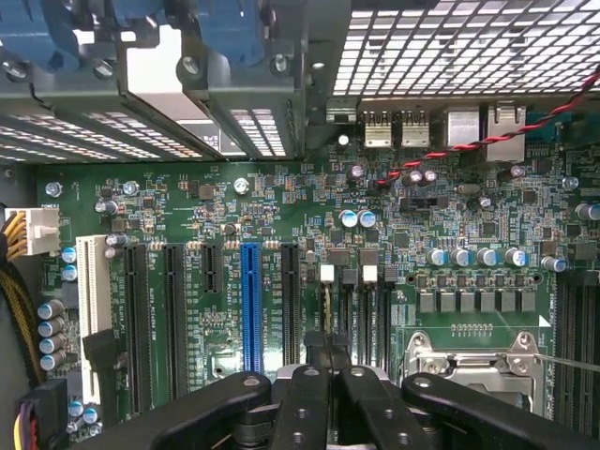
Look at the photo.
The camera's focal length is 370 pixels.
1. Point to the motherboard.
<282, 206>
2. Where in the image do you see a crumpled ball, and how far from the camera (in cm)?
Can't see any crumpled ball.
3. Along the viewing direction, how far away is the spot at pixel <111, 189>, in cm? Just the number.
19.5
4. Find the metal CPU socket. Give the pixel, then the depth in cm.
<477, 361>, 19.3 cm
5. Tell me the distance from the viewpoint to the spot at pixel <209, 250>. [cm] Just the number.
19.0
